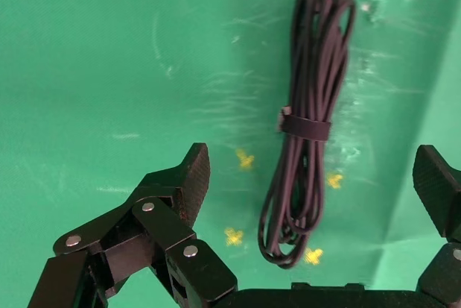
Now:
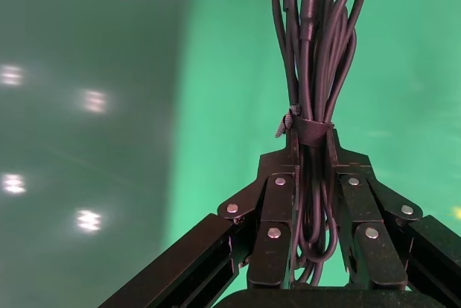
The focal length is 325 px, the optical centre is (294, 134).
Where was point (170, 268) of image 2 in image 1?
on the gripper
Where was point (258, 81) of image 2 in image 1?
out of view
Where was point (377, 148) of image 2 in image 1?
[122, 157]
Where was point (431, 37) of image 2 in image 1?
[178, 3]
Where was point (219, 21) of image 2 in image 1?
out of view
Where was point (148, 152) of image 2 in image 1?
out of view
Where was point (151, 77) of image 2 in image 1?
out of view
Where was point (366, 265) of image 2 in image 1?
on the gripper
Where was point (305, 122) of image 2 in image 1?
moved
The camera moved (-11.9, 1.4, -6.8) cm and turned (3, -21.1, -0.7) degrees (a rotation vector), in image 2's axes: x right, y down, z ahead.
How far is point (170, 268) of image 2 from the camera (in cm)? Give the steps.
In image 1: it moves with the camera, so can't triangulate
Depth by eye ≈ 8.3 cm
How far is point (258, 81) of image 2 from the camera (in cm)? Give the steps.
In image 1: out of view, so can't triangulate
Depth by eye ≈ 37.2 cm
